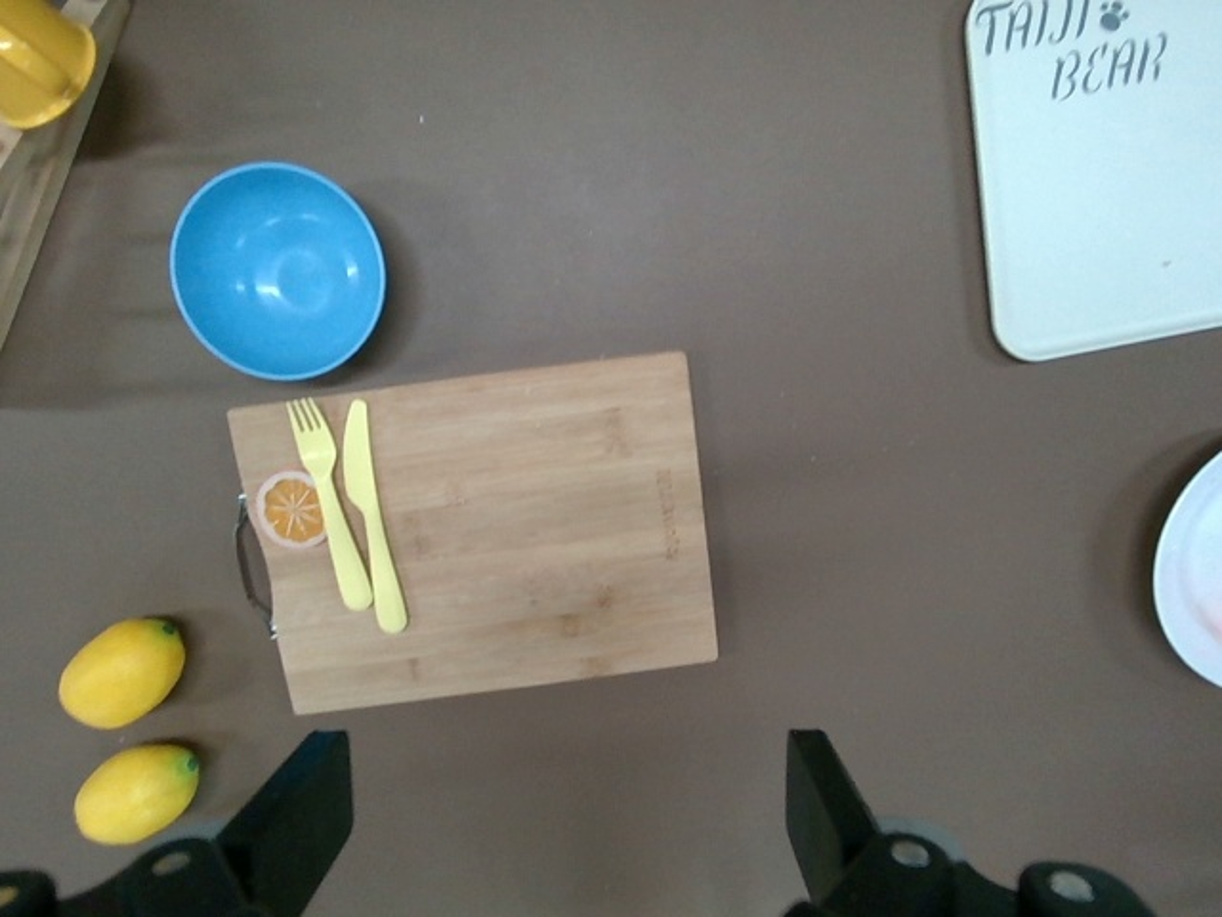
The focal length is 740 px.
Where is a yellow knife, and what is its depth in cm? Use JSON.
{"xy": [358, 447], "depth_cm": 53.0}
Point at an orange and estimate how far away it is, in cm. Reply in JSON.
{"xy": [287, 505], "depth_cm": 53.4}
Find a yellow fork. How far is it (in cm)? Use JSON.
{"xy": [316, 444], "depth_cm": 52.5}
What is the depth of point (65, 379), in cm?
52.7
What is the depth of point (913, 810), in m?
0.61
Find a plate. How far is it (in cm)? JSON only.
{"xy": [1190, 545], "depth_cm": 57.4}
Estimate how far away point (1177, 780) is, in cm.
62.1
